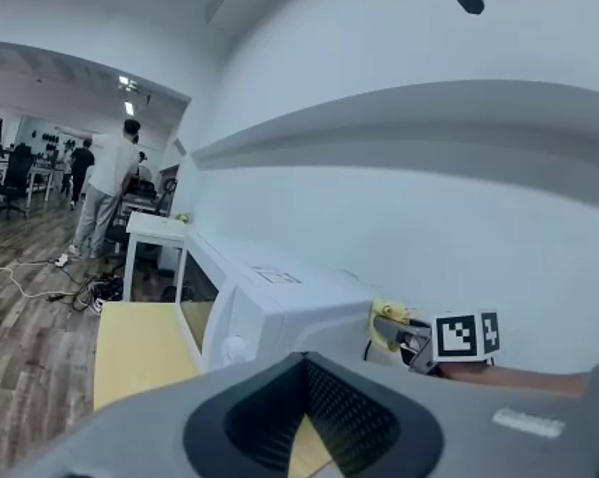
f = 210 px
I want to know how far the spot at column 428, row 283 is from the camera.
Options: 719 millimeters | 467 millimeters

467 millimeters

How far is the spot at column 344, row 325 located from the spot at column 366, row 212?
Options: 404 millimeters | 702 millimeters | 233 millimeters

404 millimeters

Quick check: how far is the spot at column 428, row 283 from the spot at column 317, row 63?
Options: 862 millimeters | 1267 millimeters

862 millimeters

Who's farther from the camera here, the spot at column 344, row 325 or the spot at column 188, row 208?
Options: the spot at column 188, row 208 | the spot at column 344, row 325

the spot at column 188, row 208

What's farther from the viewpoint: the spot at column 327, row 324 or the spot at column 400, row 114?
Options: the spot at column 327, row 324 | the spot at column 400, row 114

the spot at column 400, row 114

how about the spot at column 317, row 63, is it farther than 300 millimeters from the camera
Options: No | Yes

Yes

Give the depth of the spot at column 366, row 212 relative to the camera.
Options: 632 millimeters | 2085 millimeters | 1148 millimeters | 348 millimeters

632 millimeters

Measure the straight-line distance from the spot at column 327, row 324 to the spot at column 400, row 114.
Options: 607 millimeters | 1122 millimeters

607 millimeters

